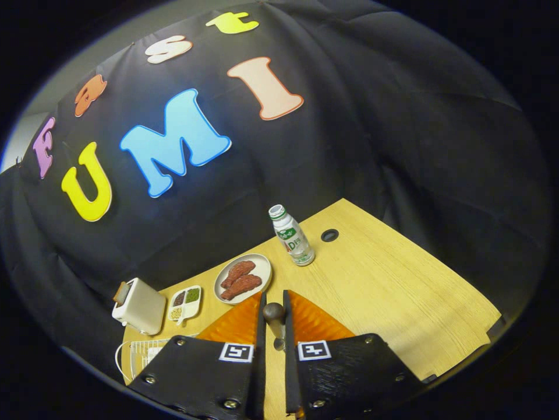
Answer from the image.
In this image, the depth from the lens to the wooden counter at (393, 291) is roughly 11.6 in.
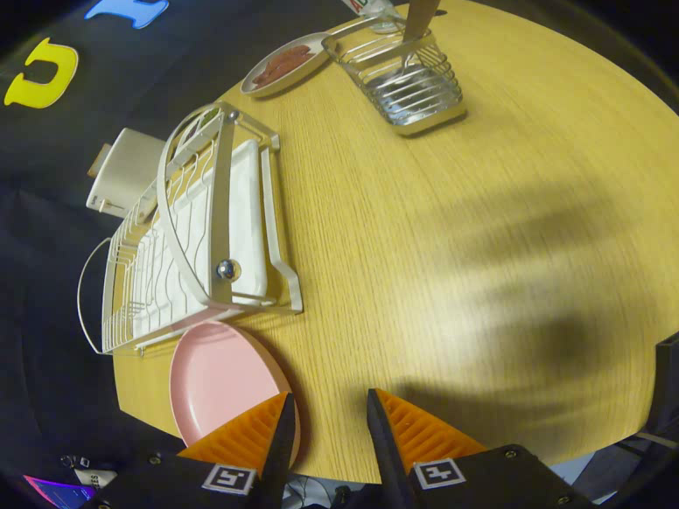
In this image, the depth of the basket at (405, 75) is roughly 7.6 in.
